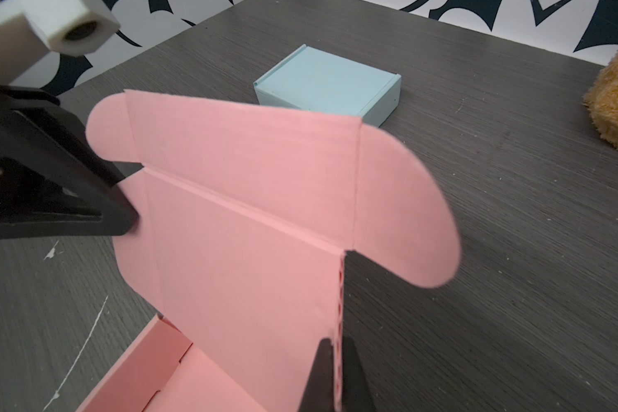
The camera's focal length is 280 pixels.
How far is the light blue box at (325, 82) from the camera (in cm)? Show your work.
Physical size: about 17.1 cm
Edge pixels: (267, 71), (399, 96)
Size in the image = sqrt((399 - 267)^2 + (96 - 71)^2) = 134 px
Depth = focal length * physical size / size in the image = 280 * 17.1 / 134 = 35.7 cm
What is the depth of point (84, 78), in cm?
54.0
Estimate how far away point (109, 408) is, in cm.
17.7
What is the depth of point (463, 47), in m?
0.426
